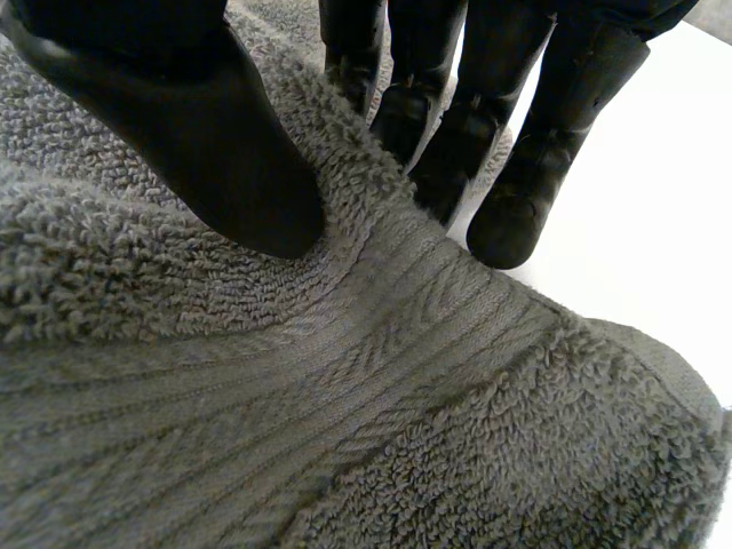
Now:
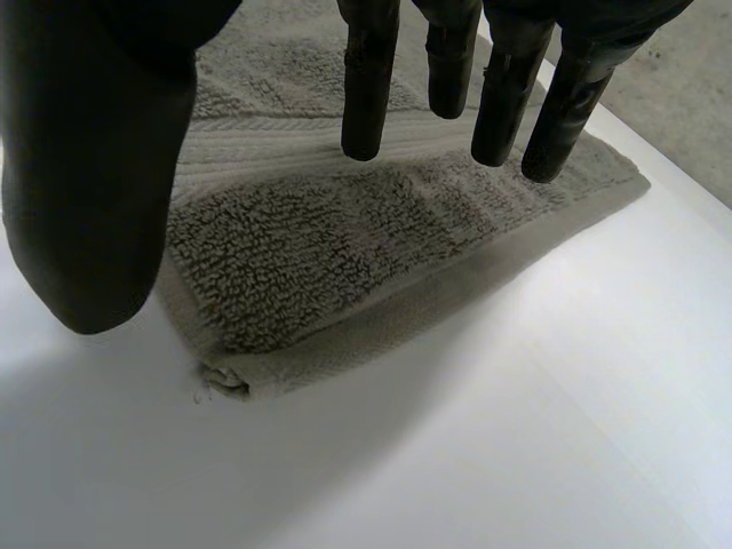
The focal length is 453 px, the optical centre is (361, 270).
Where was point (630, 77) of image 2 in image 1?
out of view
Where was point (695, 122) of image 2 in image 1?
out of view
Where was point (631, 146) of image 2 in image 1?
out of view
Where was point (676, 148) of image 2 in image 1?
out of view
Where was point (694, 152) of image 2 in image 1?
out of view
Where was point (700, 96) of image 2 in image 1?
out of view
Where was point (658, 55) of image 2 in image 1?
out of view
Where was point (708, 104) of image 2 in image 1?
out of view
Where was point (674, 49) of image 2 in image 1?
out of view
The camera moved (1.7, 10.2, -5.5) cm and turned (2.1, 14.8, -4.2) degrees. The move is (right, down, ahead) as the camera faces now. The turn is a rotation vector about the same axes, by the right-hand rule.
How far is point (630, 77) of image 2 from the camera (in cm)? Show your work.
In image 1: out of view, so can't triangulate
Depth ≈ 56.7 cm
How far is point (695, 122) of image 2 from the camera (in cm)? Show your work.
In image 1: out of view, so can't triangulate
Depth ≈ 53.8 cm
